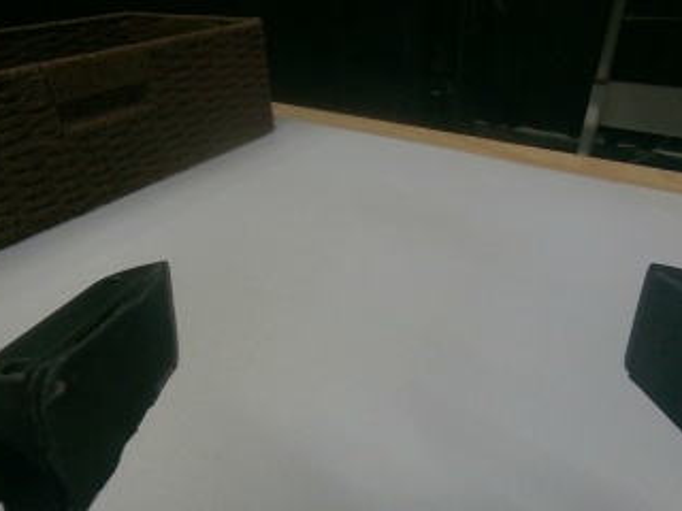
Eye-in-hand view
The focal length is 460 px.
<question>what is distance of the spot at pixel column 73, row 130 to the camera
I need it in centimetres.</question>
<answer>37.3 centimetres.</answer>
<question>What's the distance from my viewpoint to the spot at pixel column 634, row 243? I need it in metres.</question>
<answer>0.314 metres.</answer>
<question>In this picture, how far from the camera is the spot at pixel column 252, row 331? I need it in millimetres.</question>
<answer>268 millimetres.</answer>
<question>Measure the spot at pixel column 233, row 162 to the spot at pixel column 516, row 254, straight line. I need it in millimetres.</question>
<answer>295 millimetres.</answer>
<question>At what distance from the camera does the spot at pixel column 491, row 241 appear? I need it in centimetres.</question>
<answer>32.9 centimetres.</answer>
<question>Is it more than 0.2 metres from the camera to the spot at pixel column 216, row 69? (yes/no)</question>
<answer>Yes.</answer>
